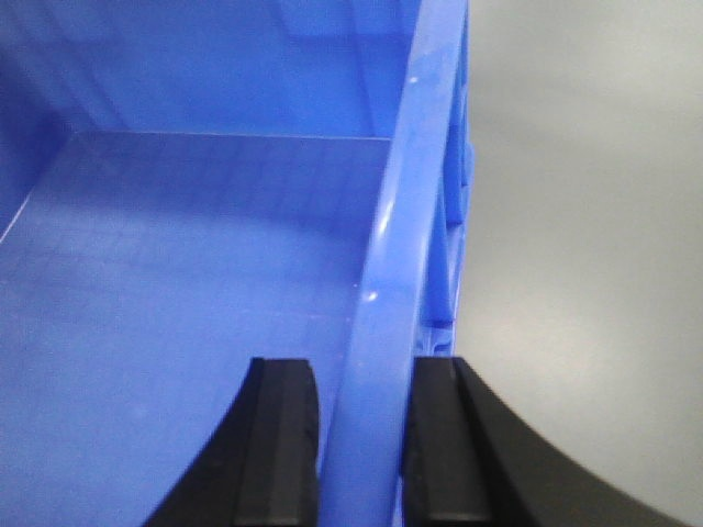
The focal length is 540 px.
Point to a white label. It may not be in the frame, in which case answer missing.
missing
